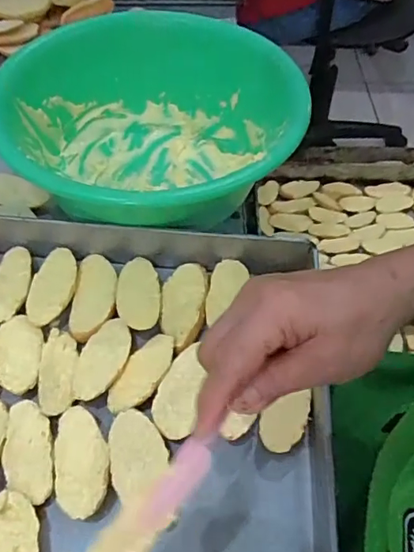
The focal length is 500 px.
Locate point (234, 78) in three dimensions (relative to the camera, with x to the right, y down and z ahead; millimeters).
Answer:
(32, -234, 595)

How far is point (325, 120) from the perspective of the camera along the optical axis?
1418 millimetres

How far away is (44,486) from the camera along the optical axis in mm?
366

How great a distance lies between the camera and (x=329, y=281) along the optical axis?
0.860ft

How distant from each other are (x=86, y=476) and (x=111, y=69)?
46.9 centimetres

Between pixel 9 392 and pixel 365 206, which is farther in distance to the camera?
pixel 365 206

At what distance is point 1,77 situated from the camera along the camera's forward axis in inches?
18.59

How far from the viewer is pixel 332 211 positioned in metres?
1.05

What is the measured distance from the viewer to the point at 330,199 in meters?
1.07

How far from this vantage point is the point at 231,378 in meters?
0.26

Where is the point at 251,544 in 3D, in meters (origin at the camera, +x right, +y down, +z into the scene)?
(0.031, 0.190, 0.363)

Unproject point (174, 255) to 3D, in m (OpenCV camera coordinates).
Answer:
(-0.032, -0.020, 0.488)

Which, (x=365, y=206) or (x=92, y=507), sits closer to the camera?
(x=92, y=507)

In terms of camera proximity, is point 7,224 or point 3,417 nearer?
point 3,417

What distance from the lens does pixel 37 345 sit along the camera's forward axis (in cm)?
43.3

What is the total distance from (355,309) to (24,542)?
10.72 inches

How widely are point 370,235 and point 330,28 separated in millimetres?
445

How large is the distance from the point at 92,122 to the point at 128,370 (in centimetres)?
34.8

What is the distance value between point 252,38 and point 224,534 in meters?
0.48

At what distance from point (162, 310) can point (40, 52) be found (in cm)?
32.9

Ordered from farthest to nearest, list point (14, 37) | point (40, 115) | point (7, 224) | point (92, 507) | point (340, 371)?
point (14, 37) → point (40, 115) → point (7, 224) → point (92, 507) → point (340, 371)

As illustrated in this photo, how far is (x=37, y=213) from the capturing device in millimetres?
529

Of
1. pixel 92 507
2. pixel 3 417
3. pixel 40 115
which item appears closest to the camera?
pixel 92 507
